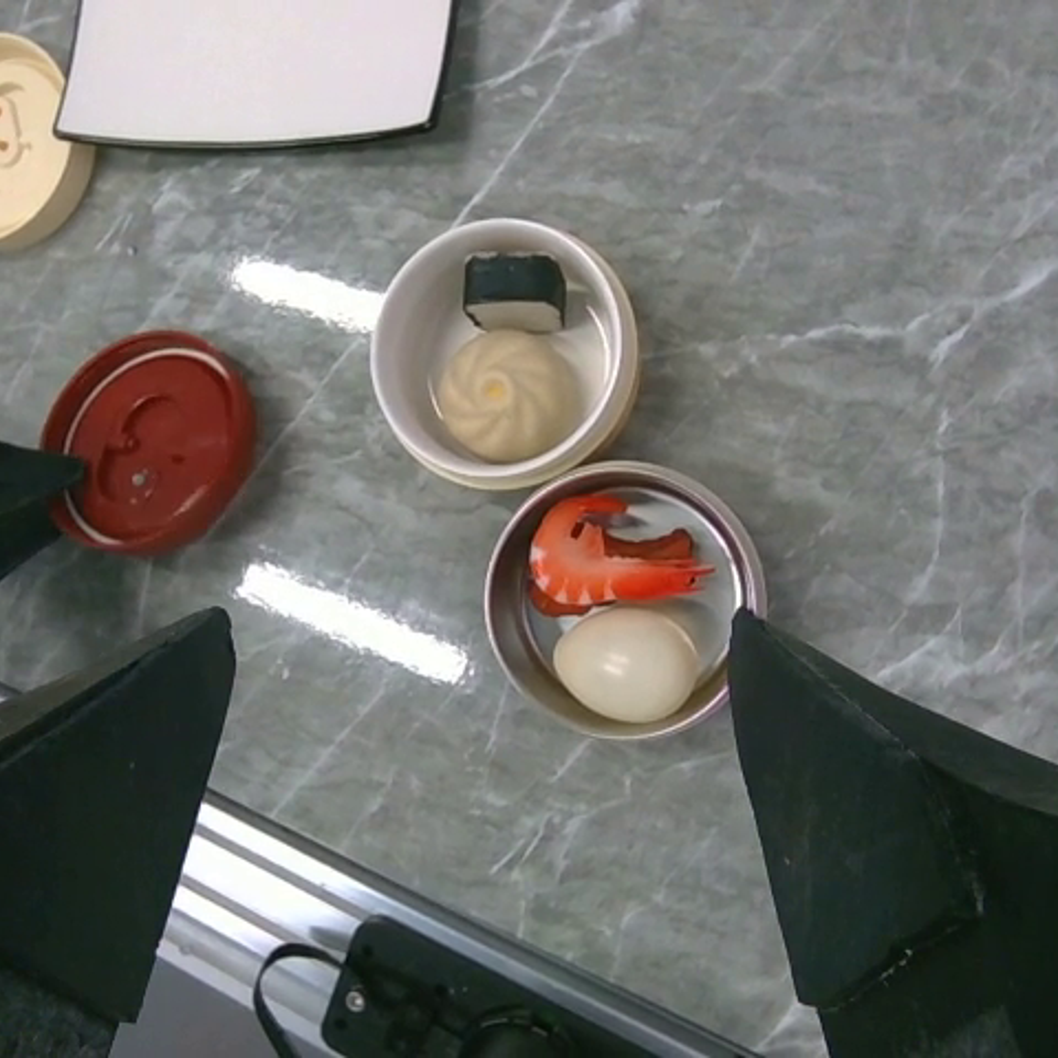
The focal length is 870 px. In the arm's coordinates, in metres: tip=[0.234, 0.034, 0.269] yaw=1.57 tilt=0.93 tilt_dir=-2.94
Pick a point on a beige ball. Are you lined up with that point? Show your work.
Beige ball: at (494, 395)
Where the gripper would land, going straight down: (631, 584)
Gap right in the picture: about -0.058 m
Gap up in the picture: about 0.080 m
Picture right, in the arm's axes = (cos(yaw), sin(yaw)) = (cos(1.57), sin(1.57)) = (0.001, 1.000)
Picture up, in the arm's axes = (-sin(yaw), cos(yaw)) = (-1.000, 0.001)
Move = gap right * picture right + gap up * picture up = -0.058 * (0.001, 1.000) + 0.080 * (-1.000, 0.001) = (-0.080, -0.058) m
Goal = tip + move = (0.234, 0.034) + (-0.080, -0.058) = (0.154, -0.024) m
Length of the move = sqrt((-0.080)^2 + (-0.058)^2) = 0.099 m
Lined up (within 0.02 m)? 0.099 >= 0.02, so no
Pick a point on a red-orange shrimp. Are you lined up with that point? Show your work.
Red-orange shrimp: at (576, 565)
Where the gripper would land, going straight down: (631, 584)
Gap right in the picture: about -0.023 m
Gap up in the picture: about 0.008 m
Picture right, in the arm's axes = (cos(yaw), sin(yaw)) = (cos(1.57), sin(1.57)) = (0.001, 1.000)
Picture up, in the arm's axes = (-sin(yaw), cos(yaw)) = (-1.000, 0.001)
Move = gap right * picture right + gap up * picture up = -0.023 * (0.001, 1.000) + 0.008 * (-1.000, 0.001) = (-0.008, -0.023) m
Goal = tip + move = (0.234, 0.034) + (-0.008, -0.023) = (0.226, 0.011) m
Length of the move = sqrt((-0.008)^2 + (-0.023)^2) = 0.024 m
Lined up (within 0.02 m)? 0.024 >= 0.02, so no
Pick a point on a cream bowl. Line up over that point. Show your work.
Cream bowl: at (605, 422)
Where the gripper would land, going straight down: (631, 584)
Gap right in the picture: about -0.010 m
Gap up in the picture: about 0.066 m
Picture right, in the arm's axes = (cos(yaw), sin(yaw)) = (cos(1.57), sin(1.57)) = (0.001, 1.000)
Picture up, in the arm's axes = (-sin(yaw), cos(yaw)) = (-1.000, 0.001)
Move = gap right * picture right + gap up * picture up = -0.010 * (0.001, 1.000) + 0.066 * (-1.000, 0.001) = (-0.066, -0.010) m
Goal = tip + move = (0.234, 0.034) + (-0.066, -0.010) = (0.168, 0.024) m
Length of the move = sqrt((-0.066)^2 + (-0.010)^2) = 0.067 m
Lined up before the move (within 0.02 m)? 0.067 >= 0.02, so no
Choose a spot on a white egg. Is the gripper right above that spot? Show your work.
White egg: at (622, 664)
Where the gripper would land, going straight down: (631, 584)
Gap right in the picture: about -0.004 m
Gap up in the picture: about -0.033 m
Picture right, in the arm's axes = (cos(yaw), sin(yaw)) = (cos(1.57), sin(1.57)) = (0.001, 1.000)
Picture up, in the arm's axes = (-sin(yaw), cos(yaw)) = (-1.000, 0.001)
Move = gap right * picture right + gap up * picture up = -0.004 * (0.001, 1.000) + (-0.033) * (-1.000, 0.001) = (0.033, -0.004) m
Goal = tip + move = (0.234, 0.034) + (0.033, -0.004) = (0.267, 0.030) m
Length of the move = sqrt(0.033^2 + (-0.004)^2) = 0.033 m
Lined up (within 0.02 m)? 0.033 >= 0.02, so no
